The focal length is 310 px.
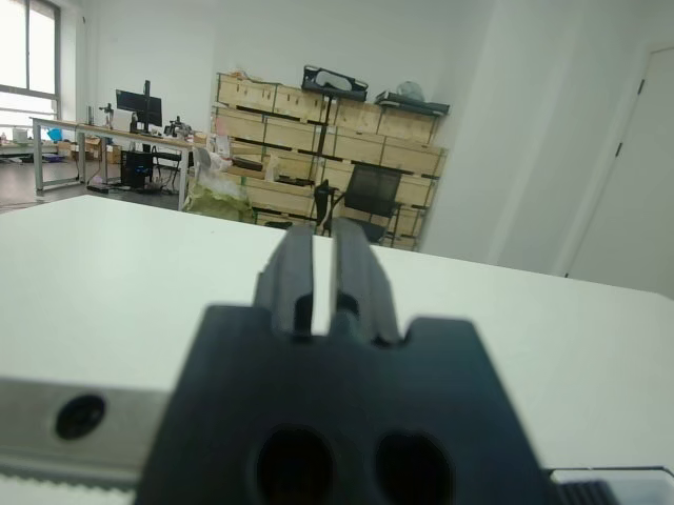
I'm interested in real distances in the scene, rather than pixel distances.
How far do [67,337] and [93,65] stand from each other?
543.9 centimetres

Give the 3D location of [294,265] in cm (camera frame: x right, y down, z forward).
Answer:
(-0.8, 0.3, 8.6)

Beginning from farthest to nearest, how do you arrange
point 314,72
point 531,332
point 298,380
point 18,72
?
point 18,72, point 314,72, point 531,332, point 298,380

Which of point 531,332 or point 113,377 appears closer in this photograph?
point 113,377

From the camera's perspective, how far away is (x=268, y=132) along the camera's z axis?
294.8 centimetres

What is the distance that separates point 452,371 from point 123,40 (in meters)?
5.43

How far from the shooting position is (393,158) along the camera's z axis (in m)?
2.74

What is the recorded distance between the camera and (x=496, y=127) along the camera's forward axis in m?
2.33

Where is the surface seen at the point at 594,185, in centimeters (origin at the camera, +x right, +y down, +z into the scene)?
(194.2, -49.0, 217.8)

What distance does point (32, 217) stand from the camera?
48.2 cm

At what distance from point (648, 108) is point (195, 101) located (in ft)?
14.44

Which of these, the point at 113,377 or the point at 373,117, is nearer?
the point at 113,377

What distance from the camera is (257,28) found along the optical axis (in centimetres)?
278.9

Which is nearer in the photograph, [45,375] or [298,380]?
[298,380]

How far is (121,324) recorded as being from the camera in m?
0.28

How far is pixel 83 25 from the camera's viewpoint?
395.0 centimetres

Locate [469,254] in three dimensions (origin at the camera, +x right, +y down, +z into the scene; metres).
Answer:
(1.215, -0.003, 2.555)

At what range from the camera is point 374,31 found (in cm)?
278.1

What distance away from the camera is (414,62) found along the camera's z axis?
281.6 centimetres

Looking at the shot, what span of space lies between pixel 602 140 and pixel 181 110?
440.2cm

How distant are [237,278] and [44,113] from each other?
5.50m

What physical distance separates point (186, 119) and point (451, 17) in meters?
3.27

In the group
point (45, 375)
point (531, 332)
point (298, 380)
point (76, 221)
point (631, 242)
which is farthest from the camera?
point (631, 242)
